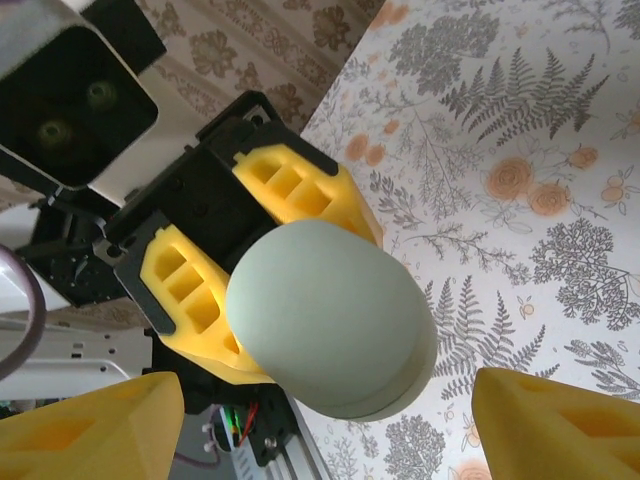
**Give the 3D distance separating the spot at pixel (363,143) and the spot at pixel (169,340). Use centimetres. Digits only.**
43.0

**Are the camera and the spot at pixel (334,229) separated by more than 4.1 centimeters? Return a boolean.**
True

**How far is the spot at pixel (583,270) to the spot at pixel (441,445) in centimetres? Digits only.**
17.3

**Give me the depth of the spot at pixel (583,270). Use centimetres. Digits only.**
27.8

